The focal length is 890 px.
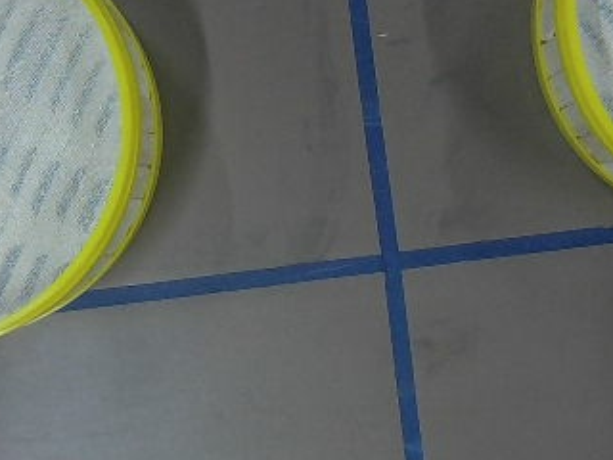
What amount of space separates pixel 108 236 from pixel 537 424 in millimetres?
254

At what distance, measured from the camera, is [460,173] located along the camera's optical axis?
487 mm

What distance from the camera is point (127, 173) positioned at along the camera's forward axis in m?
0.424

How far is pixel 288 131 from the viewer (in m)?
0.490

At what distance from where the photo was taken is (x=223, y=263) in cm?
49.5

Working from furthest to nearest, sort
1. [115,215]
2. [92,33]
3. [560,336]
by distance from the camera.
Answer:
[560,336], [92,33], [115,215]

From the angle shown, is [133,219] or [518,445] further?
[518,445]

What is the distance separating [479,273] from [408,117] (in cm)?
9.5

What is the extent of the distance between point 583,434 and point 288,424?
0.164m

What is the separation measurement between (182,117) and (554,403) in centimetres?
26.0

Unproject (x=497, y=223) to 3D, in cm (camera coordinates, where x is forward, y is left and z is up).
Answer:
(48.7, -10.6, 0.4)

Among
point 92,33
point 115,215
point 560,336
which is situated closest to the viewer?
point 115,215

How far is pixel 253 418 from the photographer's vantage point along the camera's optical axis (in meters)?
0.499

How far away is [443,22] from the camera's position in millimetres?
483

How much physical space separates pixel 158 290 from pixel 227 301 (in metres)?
0.039

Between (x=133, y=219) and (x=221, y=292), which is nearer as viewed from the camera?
(x=133, y=219)

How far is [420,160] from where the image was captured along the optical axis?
1.598 ft

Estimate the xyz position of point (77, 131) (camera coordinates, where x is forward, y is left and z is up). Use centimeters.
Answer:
(46.9, 12.0, 5.2)

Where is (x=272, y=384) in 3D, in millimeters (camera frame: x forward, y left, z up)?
(497, 19, -86)

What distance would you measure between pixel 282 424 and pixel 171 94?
193 mm

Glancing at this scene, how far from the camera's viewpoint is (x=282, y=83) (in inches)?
19.23

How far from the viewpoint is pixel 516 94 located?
1.587 feet

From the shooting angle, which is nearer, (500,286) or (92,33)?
(92,33)
